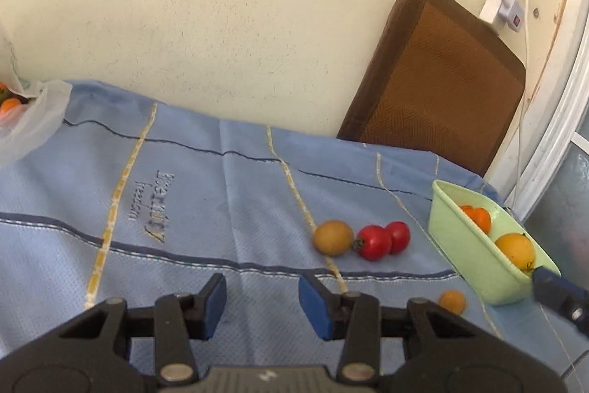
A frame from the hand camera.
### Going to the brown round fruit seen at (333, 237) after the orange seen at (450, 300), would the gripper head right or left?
left

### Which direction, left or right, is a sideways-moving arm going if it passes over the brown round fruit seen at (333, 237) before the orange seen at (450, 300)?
right

